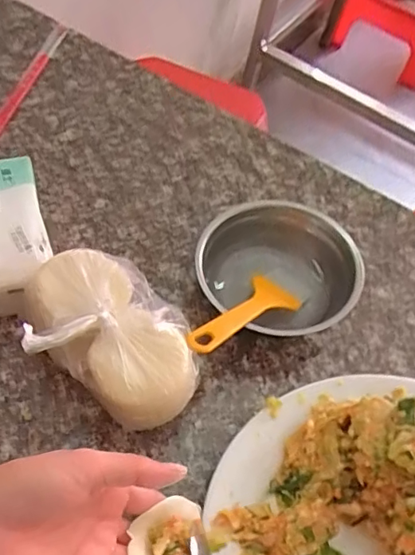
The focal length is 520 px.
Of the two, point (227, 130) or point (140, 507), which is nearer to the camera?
point (140, 507)

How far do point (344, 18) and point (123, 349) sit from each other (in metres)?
1.836

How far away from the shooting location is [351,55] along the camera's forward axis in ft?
6.530

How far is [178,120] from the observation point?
0.571m

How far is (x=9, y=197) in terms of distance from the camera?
0.408m

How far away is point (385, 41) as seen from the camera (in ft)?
6.406

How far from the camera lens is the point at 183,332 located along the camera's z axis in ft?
1.181

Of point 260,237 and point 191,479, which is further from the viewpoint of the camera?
point 260,237

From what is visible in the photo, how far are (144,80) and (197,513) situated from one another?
0.442 meters

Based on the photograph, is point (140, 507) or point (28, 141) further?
point (28, 141)

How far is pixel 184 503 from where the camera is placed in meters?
0.308

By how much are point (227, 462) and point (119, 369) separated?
0.318 ft

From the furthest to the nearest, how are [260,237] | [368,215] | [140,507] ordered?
[368,215] > [260,237] > [140,507]

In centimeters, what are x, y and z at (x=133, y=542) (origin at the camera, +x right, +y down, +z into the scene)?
(-4.1, 15.5, 27.9)

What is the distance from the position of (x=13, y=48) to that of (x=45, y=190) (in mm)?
203

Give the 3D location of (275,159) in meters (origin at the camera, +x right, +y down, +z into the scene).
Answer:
(0.054, -0.098, 0.558)

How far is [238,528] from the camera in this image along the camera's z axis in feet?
1.026

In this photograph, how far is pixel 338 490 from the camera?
338 mm

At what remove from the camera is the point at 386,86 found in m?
2.038

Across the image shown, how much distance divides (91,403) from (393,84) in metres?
1.883

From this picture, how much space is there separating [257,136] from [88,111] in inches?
6.51

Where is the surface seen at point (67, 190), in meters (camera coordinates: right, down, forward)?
(-0.131, -0.074, 0.501)

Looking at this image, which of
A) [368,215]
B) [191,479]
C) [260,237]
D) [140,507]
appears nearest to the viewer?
[140,507]
